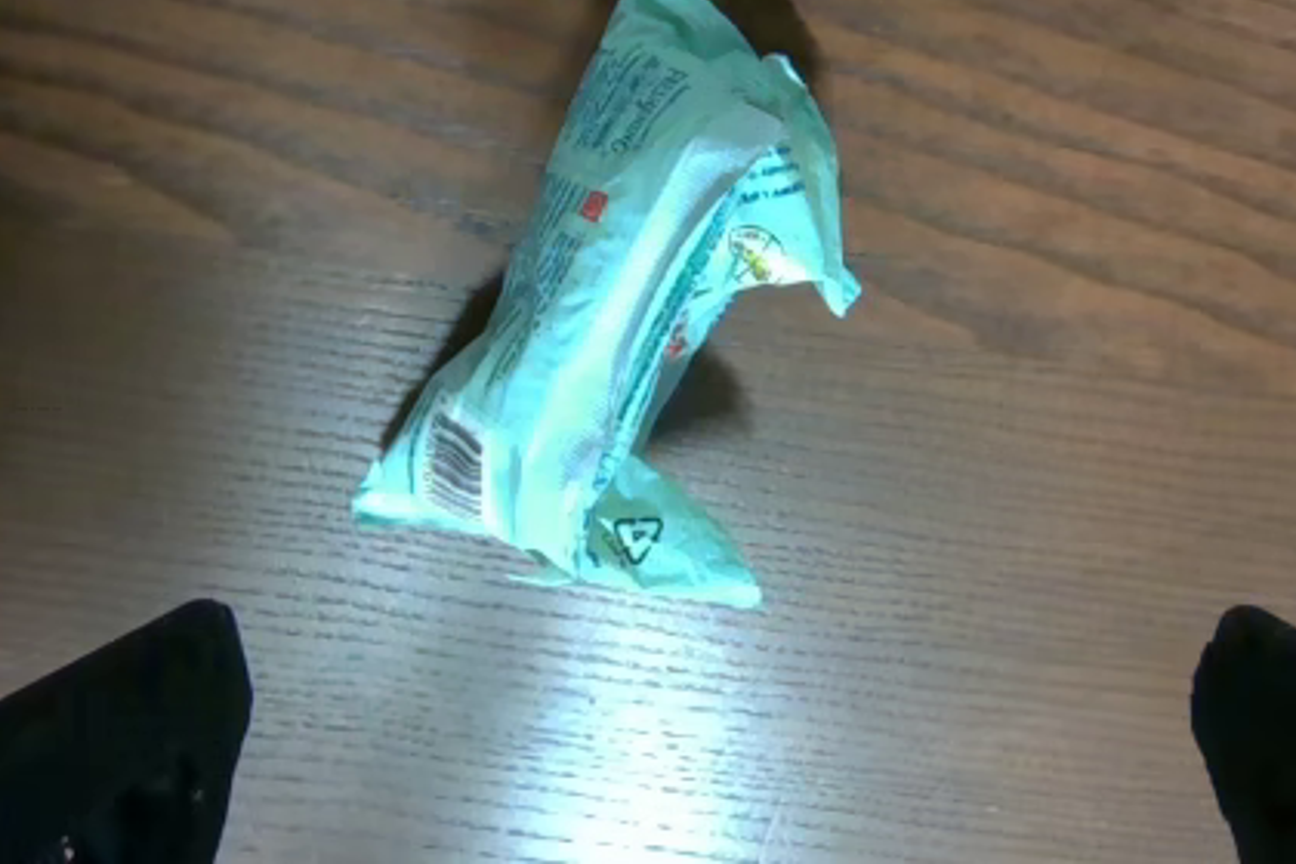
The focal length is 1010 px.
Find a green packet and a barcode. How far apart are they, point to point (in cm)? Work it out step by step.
Green packet: pixel (683, 217), depth: about 16.8 cm
Barcode: pixel (455, 445), depth: about 18.1 cm
Difference across the image: about 5.8 cm
Depth difference = 18.1 - 16.8 = 1.3 cm
Straight-line distance = sqrt(difference across the image^2 + depth difference^2) = sqrt(5.8^2 + 1.3^2) = 5.9 cm
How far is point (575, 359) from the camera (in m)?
0.171
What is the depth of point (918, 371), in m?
0.226
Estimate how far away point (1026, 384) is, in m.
0.229
